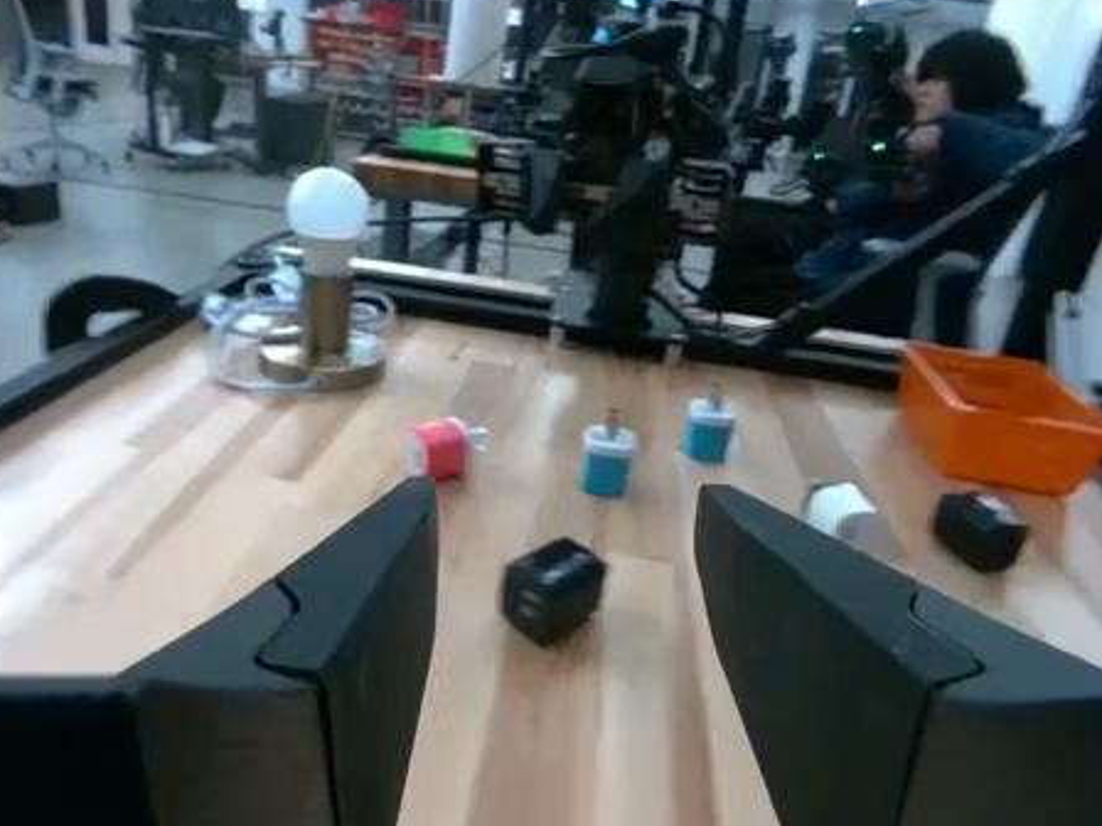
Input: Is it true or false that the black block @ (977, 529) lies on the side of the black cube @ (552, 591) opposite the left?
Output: true
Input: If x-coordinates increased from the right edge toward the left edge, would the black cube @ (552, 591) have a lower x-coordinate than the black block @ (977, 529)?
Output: no
